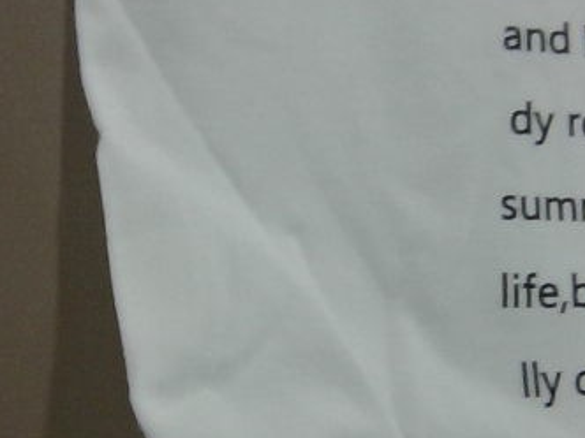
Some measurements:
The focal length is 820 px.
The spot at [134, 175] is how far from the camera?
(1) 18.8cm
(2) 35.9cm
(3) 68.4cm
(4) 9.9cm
1

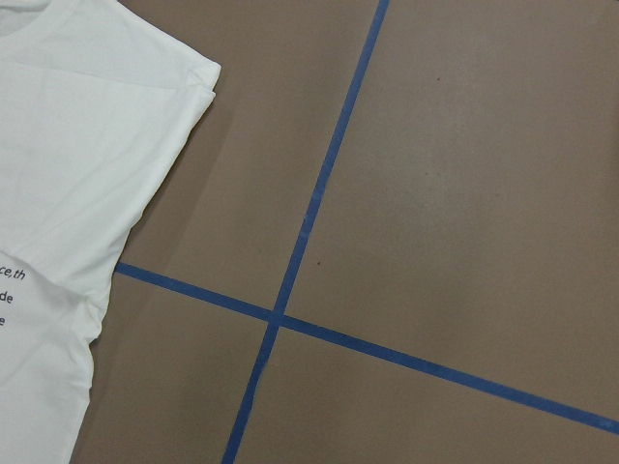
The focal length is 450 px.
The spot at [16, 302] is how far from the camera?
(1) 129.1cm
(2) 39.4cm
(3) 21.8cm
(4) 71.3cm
2

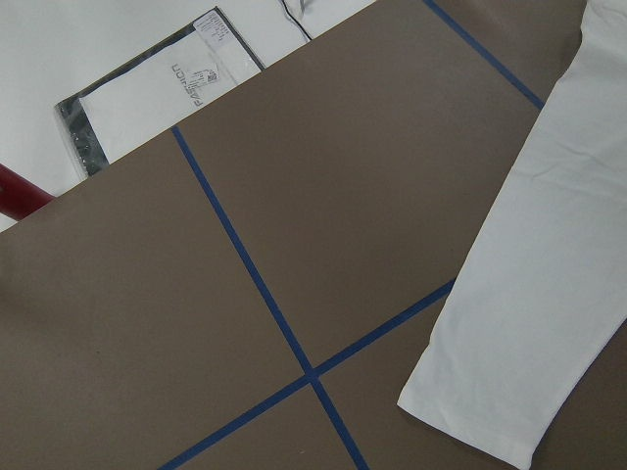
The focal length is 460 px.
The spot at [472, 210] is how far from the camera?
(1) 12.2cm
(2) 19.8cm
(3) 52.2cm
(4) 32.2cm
3

